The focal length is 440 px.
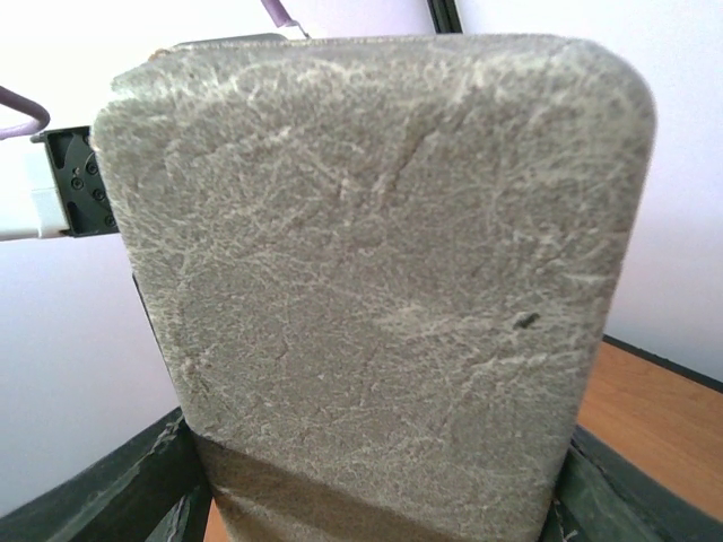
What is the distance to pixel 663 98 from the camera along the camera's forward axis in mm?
411

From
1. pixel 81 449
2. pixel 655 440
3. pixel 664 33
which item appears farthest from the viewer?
pixel 81 449

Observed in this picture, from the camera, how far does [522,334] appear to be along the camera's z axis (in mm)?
57

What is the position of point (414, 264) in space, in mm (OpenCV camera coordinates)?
(6, 0, 54)

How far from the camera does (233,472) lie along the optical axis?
0.078 m

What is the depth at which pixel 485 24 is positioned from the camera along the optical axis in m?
0.612

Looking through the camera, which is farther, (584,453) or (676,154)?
(676,154)

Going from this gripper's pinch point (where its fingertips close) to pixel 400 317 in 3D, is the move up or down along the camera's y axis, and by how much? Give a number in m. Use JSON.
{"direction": "up", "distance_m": 0.026}

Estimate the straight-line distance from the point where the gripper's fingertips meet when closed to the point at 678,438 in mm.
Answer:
448

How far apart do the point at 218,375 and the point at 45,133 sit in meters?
0.231

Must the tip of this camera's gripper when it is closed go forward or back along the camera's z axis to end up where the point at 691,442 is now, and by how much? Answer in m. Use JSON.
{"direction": "forward", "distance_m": 0.304}

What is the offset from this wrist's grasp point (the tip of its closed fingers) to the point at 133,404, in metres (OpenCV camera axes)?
(-0.348, 0.175, 0.572)

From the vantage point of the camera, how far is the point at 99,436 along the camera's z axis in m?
0.664

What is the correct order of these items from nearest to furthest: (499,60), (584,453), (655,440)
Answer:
(499,60) < (584,453) < (655,440)

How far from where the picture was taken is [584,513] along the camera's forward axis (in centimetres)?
6.3

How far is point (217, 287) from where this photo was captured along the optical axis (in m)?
0.060

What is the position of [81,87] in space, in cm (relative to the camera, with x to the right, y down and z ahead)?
(-34.1, -22.2, 53.4)

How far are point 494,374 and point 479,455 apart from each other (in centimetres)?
1.6

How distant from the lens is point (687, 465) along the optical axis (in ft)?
1.245

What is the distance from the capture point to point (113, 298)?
63.3 cm

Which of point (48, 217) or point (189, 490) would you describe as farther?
point (48, 217)

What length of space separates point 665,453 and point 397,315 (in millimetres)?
464

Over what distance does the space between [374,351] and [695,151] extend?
1.554 ft

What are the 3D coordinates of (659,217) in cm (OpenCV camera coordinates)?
(31.9, -5.5, 46.8)

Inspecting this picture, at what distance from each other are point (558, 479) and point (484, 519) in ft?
0.047

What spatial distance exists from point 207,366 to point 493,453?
0.045 m

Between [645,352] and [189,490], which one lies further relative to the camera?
[645,352]
